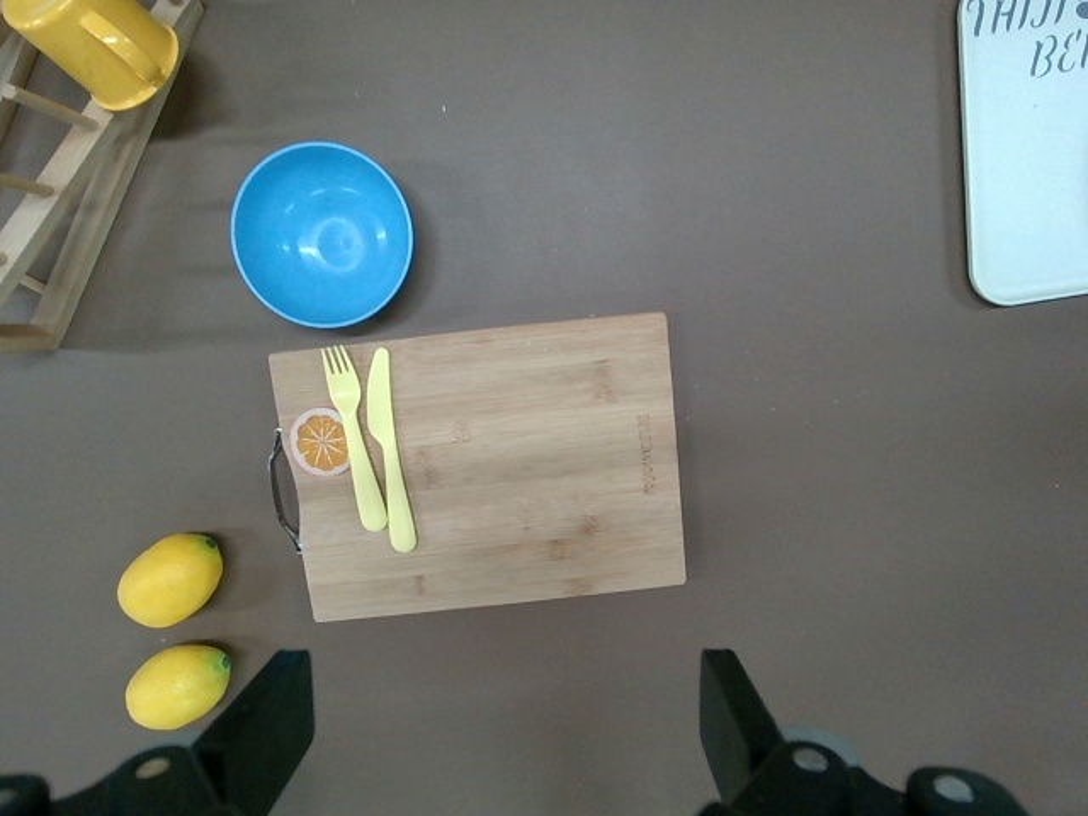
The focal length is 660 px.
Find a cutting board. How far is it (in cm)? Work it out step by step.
Location: (538, 429)
Edges: (296, 486), (675, 448)
Span in pixels = √((675 − 296)² + (486 − 448)²) = 381 px
Real span ≈ 32.2 cm
Depth = focal length × real span ÷ span in pixels = 660 × 32.2 ÷ 381 = 55.8 cm
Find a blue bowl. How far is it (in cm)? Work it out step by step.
Location: (318, 220)
Edges: (322, 143), (322, 327)
Span in pixels = 327 − 143 = 184 px
Real span ≈ 13.5 cm
Depth = focal length × real span ÷ span in pixels = 660 × 13.5 ÷ 184 = 48.4 cm
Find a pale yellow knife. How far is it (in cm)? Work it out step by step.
Location: (379, 386)
Edges: (373, 357), (402, 552)
Span in pixels = √((402 − 373)² + (552 − 357)²) = 197 px
Real span ≈ 16.7 cm
Depth = focal length × real span ÷ span in pixels = 660 × 16.7 ÷ 197 = 55.9 cm
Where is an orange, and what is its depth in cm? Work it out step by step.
Location: (318, 442)
Edges: (318, 408), (318, 475)
Span in pixels = 475 − 408 = 67 px
Real span ≈ 5.6 cm
Depth = focal length × real span ÷ span in pixels = 660 × 5.6 ÷ 67 = 55.2 cm
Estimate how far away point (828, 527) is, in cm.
58.6
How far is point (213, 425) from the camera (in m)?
0.559
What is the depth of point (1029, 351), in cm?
56.8
